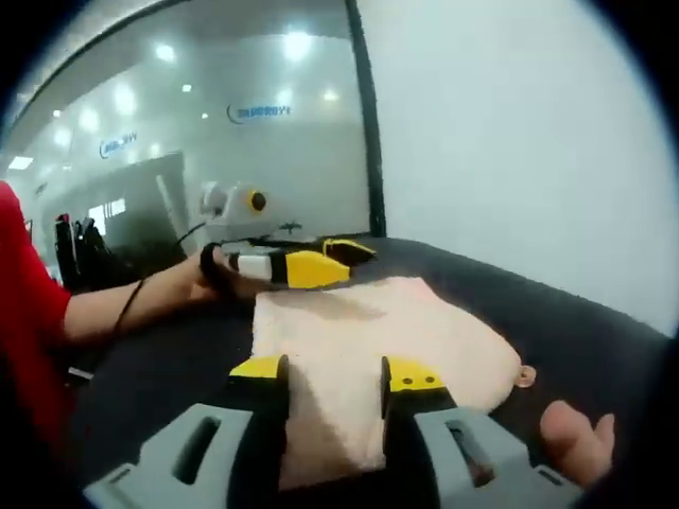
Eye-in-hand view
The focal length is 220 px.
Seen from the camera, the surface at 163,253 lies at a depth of 0.667 m.
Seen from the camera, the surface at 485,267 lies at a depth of 0.414 m.
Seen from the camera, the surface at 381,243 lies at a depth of 0.707 m.
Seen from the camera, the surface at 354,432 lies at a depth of 0.080 m.
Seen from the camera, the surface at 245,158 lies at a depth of 0.717 m.
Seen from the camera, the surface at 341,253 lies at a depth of 0.226 m.
